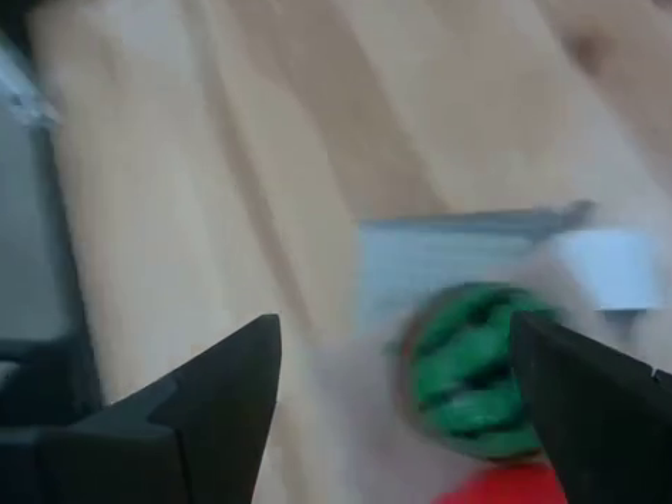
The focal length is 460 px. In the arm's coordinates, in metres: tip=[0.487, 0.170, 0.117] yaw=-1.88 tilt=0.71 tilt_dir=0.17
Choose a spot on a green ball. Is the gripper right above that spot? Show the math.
Green ball: pixel (473, 369)
Going straight down, the gripper lands at: (435, 341)
Gap right in the image ≈ 0.012 m
Gap up in the image ≈ -0.009 m
Image right, in the arm's axes = (cos(yaw), sin(yaw)) = (cos(-1.88), sin(-1.88)) = (-0.304, -0.953)
Image up, in the arm's axes = (-sin(yaw), cos(yaw)) = (0.953, -0.304)
Move = gap right × image right + gap up × image up = 0.012 × (-0.304, -0.953) + (-0.009) × (0.953, -0.304) = (-0.012, -0.009) m
New position = tip + move = (0.487, 0.170) + (-0.012, -0.009) = (0.475, 0.161) m
Length of the move = √((-0.012)² + (-0.009)²) = 0.015 m
Lined up (within 0.02 m)? 0.015 < 0.02, so yes
